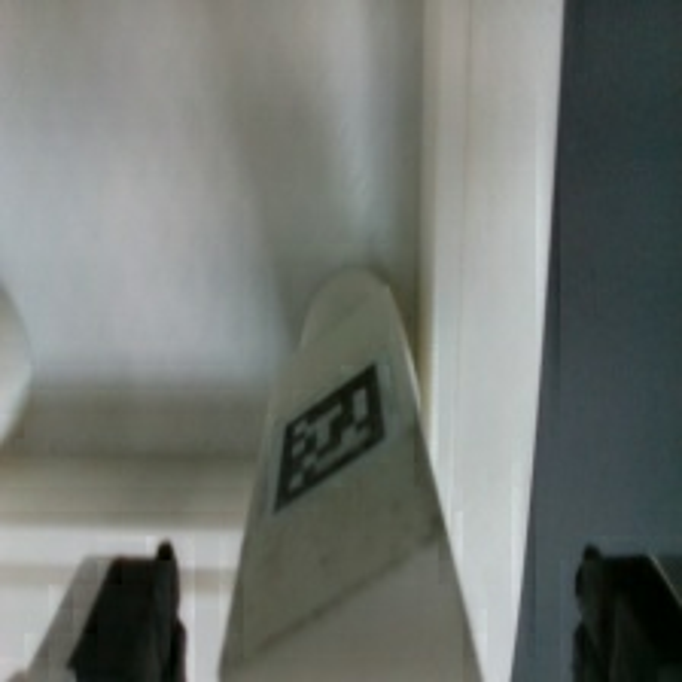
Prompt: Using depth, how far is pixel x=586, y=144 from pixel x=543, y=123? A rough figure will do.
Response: approx. 4 centimetres

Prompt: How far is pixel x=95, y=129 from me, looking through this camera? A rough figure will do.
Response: approx. 13 centimetres

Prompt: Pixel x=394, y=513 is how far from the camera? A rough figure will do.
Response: approx. 7 centimetres

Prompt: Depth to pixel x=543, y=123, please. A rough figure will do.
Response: approx. 11 centimetres

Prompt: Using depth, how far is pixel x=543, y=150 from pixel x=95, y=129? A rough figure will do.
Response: approx. 12 centimetres

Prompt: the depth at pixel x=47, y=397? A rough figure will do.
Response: approx. 15 centimetres

